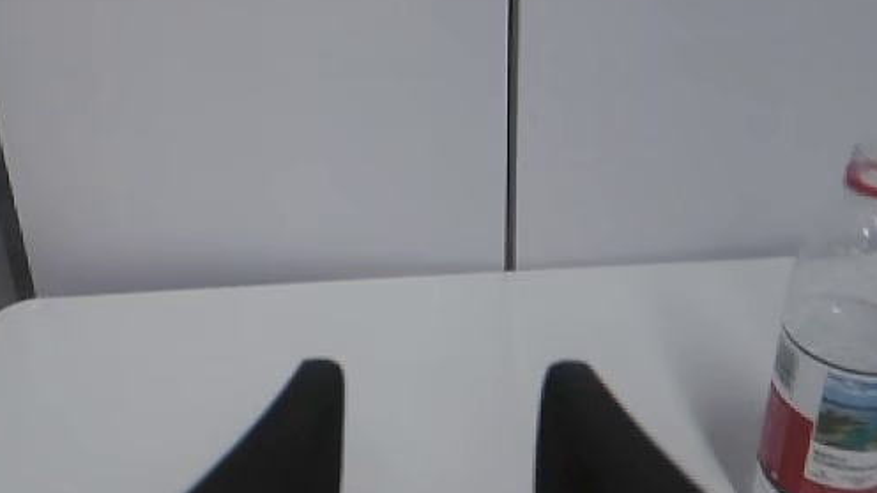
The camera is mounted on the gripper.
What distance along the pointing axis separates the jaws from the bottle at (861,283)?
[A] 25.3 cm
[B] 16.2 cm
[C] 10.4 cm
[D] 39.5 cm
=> [A] 25.3 cm
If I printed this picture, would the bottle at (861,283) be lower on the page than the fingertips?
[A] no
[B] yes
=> [A] no
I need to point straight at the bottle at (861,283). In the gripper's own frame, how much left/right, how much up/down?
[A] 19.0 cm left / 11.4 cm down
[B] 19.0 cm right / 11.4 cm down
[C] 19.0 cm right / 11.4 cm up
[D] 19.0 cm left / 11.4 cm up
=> [B] 19.0 cm right / 11.4 cm down
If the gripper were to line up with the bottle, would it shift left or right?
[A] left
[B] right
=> [B] right
